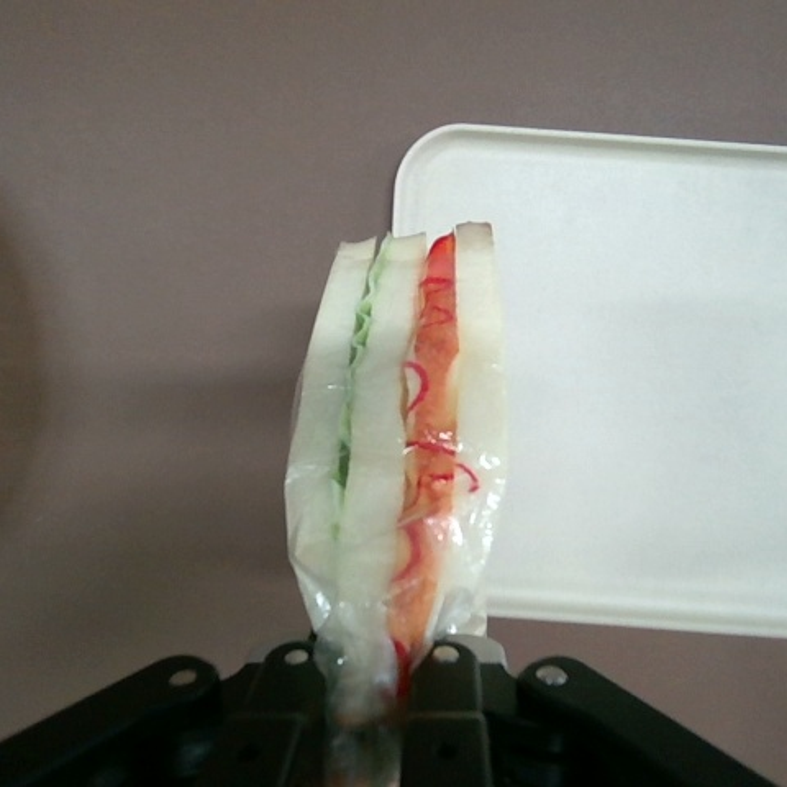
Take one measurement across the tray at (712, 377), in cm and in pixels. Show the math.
Actual size ≈ 27.4 cm
Edge pixels: (661, 628), (695, 141)
Size in the image = √((695 − 661)² + (628 − 141)²) = 488 px
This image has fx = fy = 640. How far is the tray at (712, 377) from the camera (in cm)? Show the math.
Depth = focal length × actual size ÷ size in the image = 640 × 27.4 ÷ 488 = 35.9 cm
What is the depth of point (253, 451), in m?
0.37
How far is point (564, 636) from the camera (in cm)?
38.0
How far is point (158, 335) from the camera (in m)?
0.36
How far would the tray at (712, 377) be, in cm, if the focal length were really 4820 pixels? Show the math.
Depth = focal length × actual size ÷ size in the image = 4820 × 27.4 ÷ 488 = 270.6 cm
